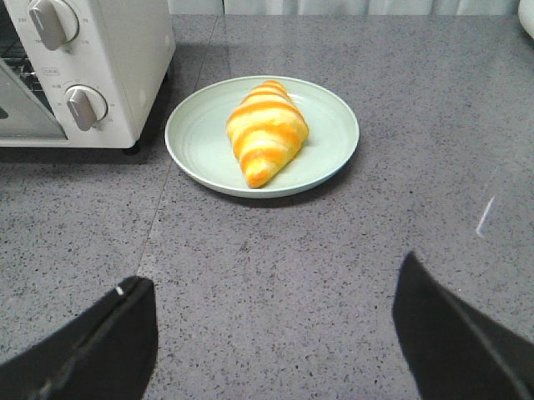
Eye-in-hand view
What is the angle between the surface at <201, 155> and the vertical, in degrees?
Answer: Approximately 85°
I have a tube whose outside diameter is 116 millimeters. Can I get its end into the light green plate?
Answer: Yes
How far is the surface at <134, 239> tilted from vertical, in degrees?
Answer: Approximately 90°
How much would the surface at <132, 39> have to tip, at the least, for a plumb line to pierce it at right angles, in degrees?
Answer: Approximately 90°
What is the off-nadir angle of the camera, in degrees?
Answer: Approximately 44°
